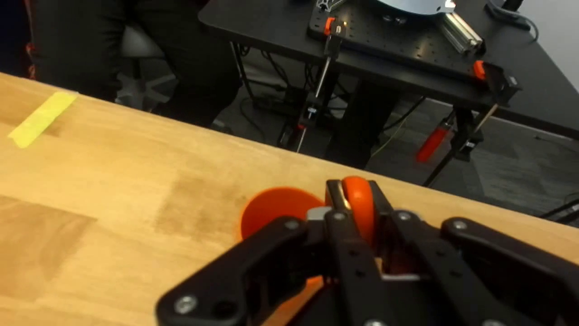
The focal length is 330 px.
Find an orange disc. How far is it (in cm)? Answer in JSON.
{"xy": [354, 184], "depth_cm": 15.4}
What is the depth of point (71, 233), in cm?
28.2
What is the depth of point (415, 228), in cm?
11.8
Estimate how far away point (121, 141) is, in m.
0.360
